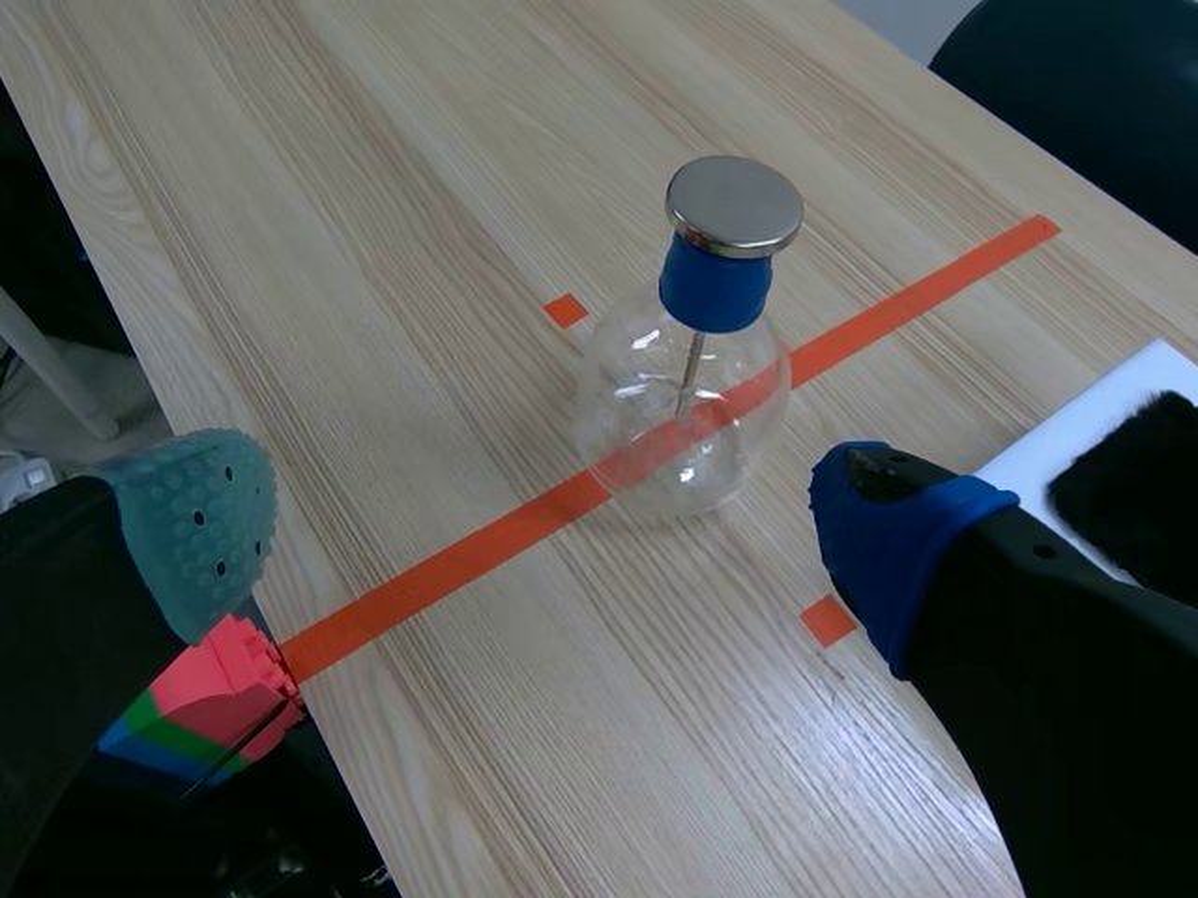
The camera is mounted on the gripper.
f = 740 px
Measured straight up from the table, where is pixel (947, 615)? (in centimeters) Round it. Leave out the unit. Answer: 23
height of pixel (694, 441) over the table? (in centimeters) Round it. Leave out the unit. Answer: 6
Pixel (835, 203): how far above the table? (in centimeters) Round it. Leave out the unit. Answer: 0
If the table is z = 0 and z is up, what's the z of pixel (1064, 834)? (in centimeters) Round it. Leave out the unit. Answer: 24
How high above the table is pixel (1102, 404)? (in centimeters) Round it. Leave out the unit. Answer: 8
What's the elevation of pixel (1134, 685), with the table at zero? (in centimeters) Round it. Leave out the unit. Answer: 26
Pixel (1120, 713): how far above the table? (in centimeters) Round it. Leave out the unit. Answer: 25
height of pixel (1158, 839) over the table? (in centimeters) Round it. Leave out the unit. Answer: 25
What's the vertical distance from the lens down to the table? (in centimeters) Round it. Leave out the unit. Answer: 32
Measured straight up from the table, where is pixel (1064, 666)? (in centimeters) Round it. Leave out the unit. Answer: 25
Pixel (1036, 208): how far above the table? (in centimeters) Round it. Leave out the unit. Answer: 0
